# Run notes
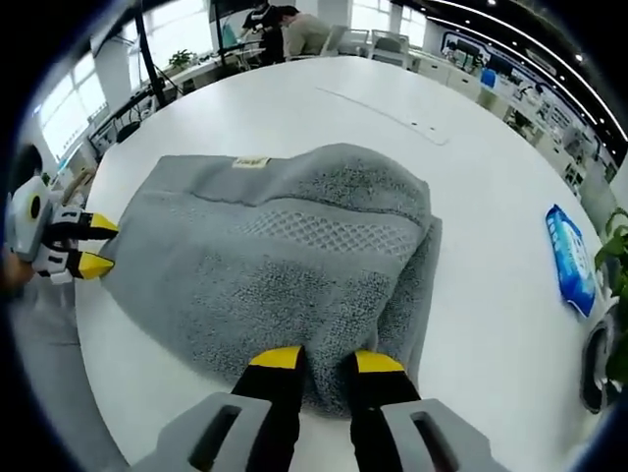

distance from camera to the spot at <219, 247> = 5 inches
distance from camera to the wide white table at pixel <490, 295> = 5 inches
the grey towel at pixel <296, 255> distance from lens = 4 inches
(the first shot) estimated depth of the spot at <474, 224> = 7 inches
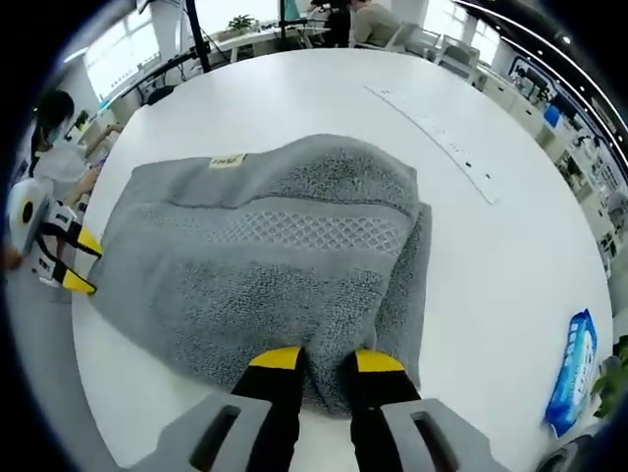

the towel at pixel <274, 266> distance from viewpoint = 4 inches
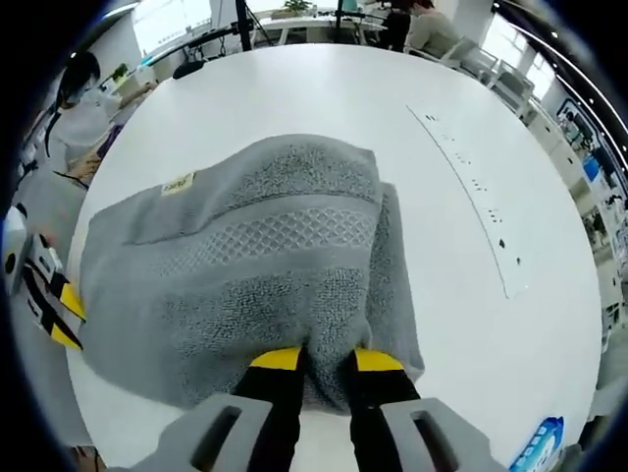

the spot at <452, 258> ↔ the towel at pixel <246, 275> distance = 6 inches
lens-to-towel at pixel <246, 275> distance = 4 inches
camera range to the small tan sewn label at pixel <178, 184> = 6 inches
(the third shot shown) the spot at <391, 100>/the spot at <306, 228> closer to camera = the spot at <306, 228>
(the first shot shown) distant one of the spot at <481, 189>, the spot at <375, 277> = the spot at <481, 189>
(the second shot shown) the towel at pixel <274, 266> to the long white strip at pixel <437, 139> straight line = 10 inches
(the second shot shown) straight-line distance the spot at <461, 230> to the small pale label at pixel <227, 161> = 9 inches
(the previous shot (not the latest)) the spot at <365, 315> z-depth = 4 inches
